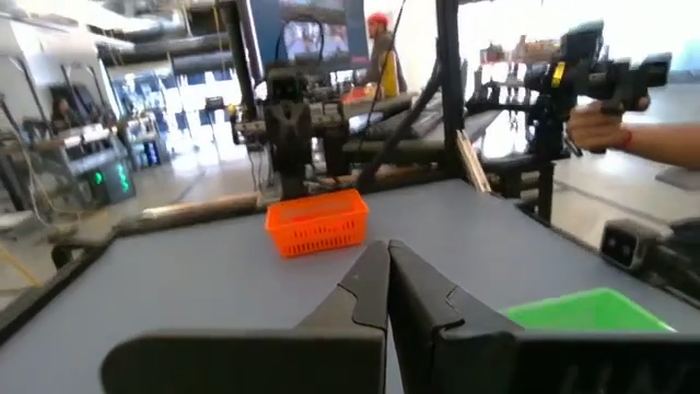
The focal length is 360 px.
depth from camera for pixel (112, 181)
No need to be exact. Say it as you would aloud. four hundred eleven centimetres
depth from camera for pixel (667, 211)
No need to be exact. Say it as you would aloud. two hundred thirty-six centimetres
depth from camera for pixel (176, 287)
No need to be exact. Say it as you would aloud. fifty centimetres
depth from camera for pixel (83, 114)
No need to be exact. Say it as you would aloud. four hundred forty-six centimetres
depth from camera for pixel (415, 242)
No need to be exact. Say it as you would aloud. fifty-three centimetres
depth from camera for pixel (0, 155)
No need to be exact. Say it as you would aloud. three hundred forty-nine centimetres
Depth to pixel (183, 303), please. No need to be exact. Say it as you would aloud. forty-six centimetres
